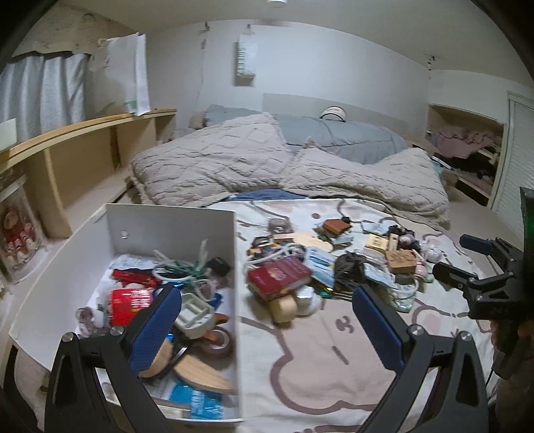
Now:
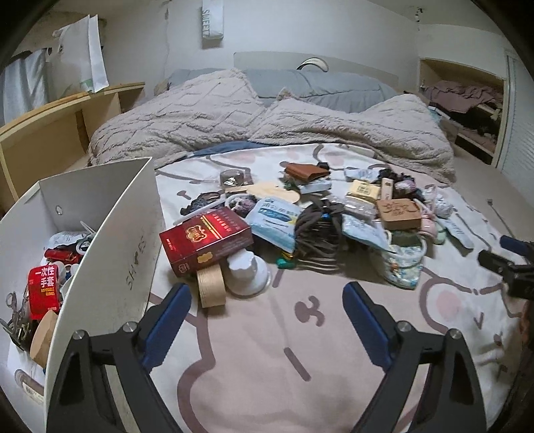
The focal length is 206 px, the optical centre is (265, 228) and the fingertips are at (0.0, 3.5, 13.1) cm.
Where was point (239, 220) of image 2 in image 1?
[304, 266]
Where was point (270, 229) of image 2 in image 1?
[319, 272]
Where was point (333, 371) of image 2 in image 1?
[362, 360]
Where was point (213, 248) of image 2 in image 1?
[291, 284]
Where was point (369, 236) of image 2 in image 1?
[381, 278]
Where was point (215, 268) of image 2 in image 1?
[289, 297]
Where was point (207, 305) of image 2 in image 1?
[281, 321]
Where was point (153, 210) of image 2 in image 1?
[235, 252]
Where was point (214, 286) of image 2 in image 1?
[289, 309]
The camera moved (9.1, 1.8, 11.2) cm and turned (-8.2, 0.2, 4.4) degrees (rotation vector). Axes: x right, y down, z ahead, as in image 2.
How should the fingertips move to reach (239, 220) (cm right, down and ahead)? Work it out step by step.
Match in image 1: (304, 266)
Lens distortion: small
Corrected for the turn = (304, 266) rotated by (8.2, -0.2, -4.4) degrees = (304, 233)
Parallax in x = 304 - 239 = 65 px
Pixels from centre = 304 - 265 = 39 px
Depth = (focal length * move right - pixels from centre * move ahead) / parallax = (206 * 9.1 - 39 * 11.2) / 65 = (1874.6 - 436.8) / 65 = 1437.8 / 65 = 22.1 cm
Right of the camera = (x - centre x) * depth / focal length = (239 - 265) * 22.1 / 206 = -2.8 cm
Down from the camera = (y - centre y) * depth / focal length = (220 - 228) * 22.1 / 206 = -0.9 cm
From the fingertips = (right, down, depth) - fingertips = (-2.8, -0.9, 22.1) - (0.0, 3.5, 13.1) = (-2.8, -4.4, 9.0) cm
Between the fingers? no
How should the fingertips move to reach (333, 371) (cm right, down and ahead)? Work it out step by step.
Match in image 1: (362, 360)
Lens distortion: too large to triangulate
Depth by eye: about 13.9 cm
Right of the camera: about 6.0 cm
Down from the camera: about 12.4 cm
From the fingertips = (right, down, depth) - fingertips = (6.0, 12.4, 13.9) - (0.0, 3.5, 13.1) = (6.0, 8.9, 0.8) cm
Between the fingers? no
